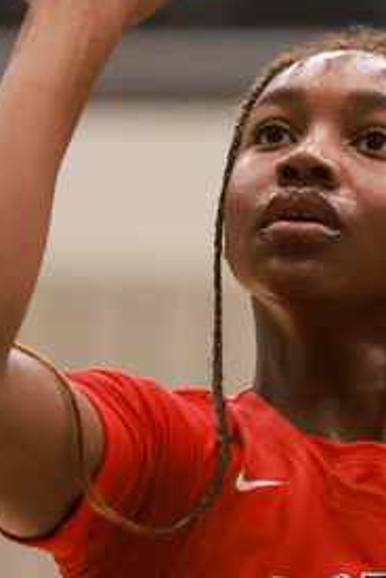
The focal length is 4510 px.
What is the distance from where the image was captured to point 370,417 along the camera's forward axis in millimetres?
4804

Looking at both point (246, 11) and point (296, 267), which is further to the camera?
point (246, 11)

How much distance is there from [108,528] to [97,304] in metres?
7.17

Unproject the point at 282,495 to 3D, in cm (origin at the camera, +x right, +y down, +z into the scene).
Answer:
(9, 20, 442)

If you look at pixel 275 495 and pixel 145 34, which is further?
pixel 145 34

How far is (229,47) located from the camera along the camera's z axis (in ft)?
34.9

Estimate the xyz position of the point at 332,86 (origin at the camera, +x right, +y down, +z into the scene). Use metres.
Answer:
(0.15, -0.21, 4.76)

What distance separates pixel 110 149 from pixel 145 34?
53 cm

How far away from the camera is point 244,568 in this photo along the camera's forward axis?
4315mm

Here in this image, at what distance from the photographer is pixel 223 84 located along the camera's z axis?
1073cm

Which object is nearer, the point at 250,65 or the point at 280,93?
the point at 280,93

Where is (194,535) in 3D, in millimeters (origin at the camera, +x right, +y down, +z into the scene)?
(1, 236, 4319)

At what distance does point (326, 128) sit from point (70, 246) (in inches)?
261

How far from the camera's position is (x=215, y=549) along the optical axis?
14.2 ft

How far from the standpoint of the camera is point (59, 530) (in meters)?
4.16

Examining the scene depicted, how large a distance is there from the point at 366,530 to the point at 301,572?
0.37ft

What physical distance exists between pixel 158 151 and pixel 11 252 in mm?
7182

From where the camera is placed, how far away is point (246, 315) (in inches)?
446

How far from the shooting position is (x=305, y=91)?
4.77 metres

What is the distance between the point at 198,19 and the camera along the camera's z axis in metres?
10.6

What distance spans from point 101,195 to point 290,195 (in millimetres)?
6675
